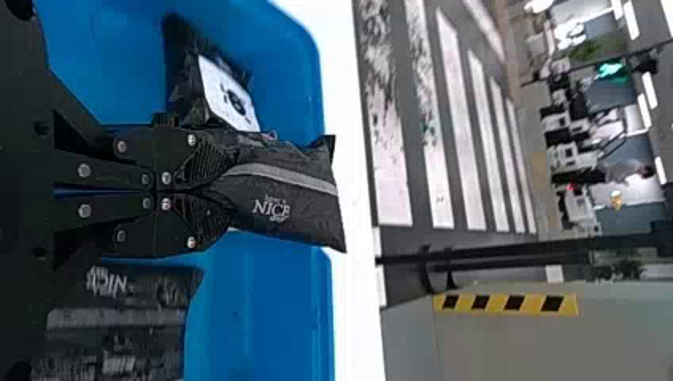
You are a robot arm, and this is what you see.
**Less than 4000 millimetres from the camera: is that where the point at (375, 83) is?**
Yes

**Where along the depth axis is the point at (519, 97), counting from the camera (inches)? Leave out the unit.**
237.8

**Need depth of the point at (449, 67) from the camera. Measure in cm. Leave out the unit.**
340.2

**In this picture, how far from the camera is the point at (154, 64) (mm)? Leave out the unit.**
263

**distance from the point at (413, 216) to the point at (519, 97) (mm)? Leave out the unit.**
4995

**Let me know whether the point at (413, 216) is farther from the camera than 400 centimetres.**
No

